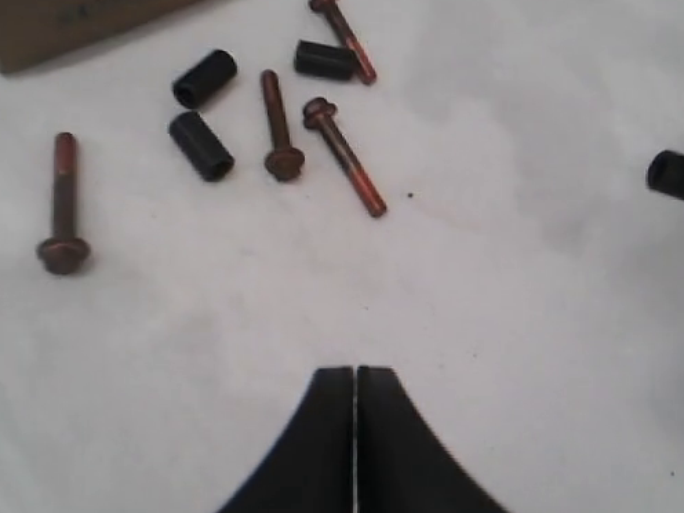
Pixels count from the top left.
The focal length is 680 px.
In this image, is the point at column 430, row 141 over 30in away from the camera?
nope
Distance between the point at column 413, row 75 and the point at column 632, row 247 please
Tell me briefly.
Around 6.2in.
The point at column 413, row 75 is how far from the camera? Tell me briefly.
About 15.8in.
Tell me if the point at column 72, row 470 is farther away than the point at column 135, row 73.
nope
